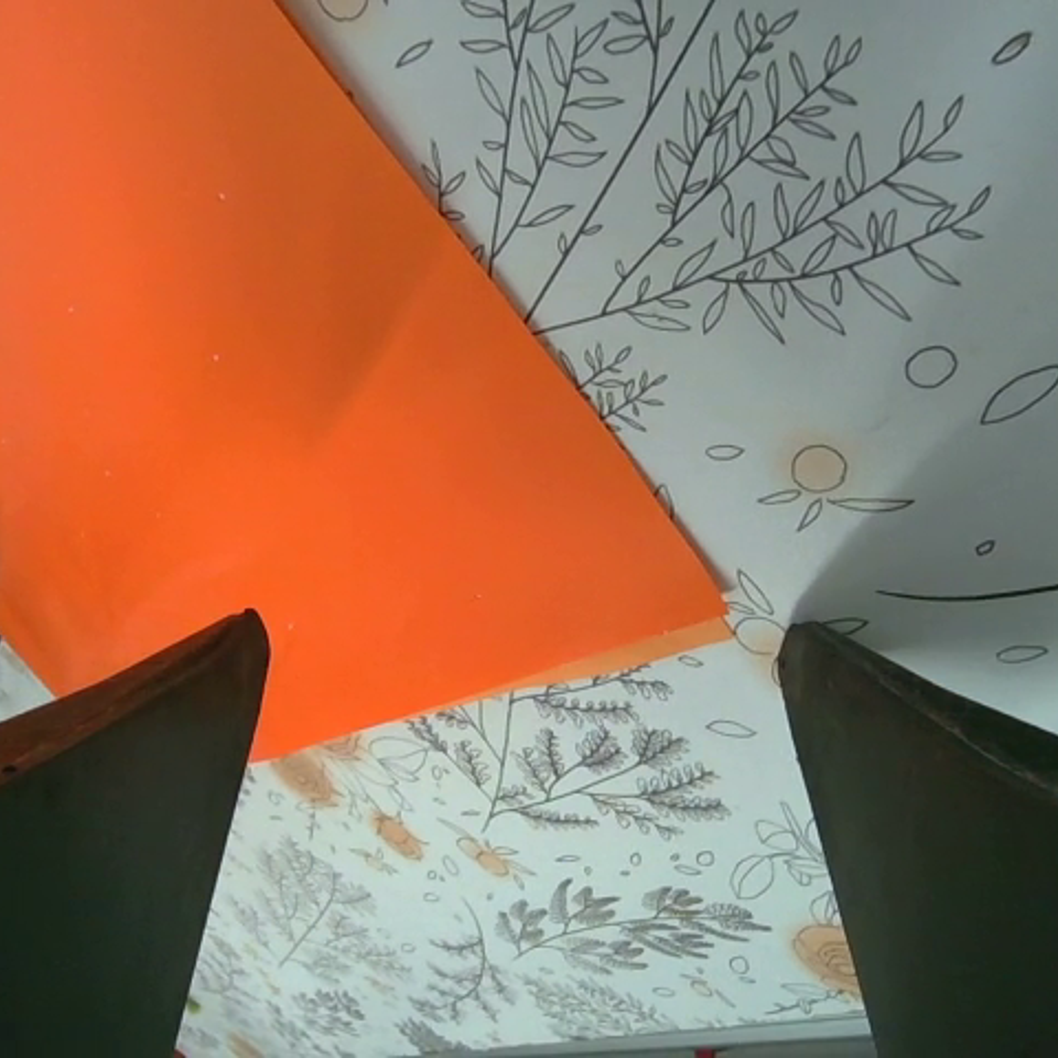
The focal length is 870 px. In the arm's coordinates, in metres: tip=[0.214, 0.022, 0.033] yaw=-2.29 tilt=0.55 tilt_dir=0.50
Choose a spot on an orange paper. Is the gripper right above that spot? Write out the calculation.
Orange paper: pixel (170, 369)
Where the gripper would land: (578, 566)
Offset right in the image ≈ -0.101 m
Offset up in the image ≈ 0.015 m
Image right, in the arm's axes = (cos(yaw), sin(yaw)) = (cos(-2.29), sin(-2.29)) = (-0.659, -0.752)
Image up, in the arm's axes = (-sin(yaw), cos(yaw)) = (0.752, -0.659)
Move = offset right × image right + offset up × image up = -0.101 × (-0.659, -0.752) + 0.015 × (0.752, -0.659) = (0.078, 0.066) m
Target = tip + move = (0.214, 0.022) + (0.078, 0.066) = (0.292, 0.088) m
Distance to move = √(0.078² + 0.066²) = 0.102 m
Lined up (within 0.02 m)? 0.102 ≥ 0.02, so no
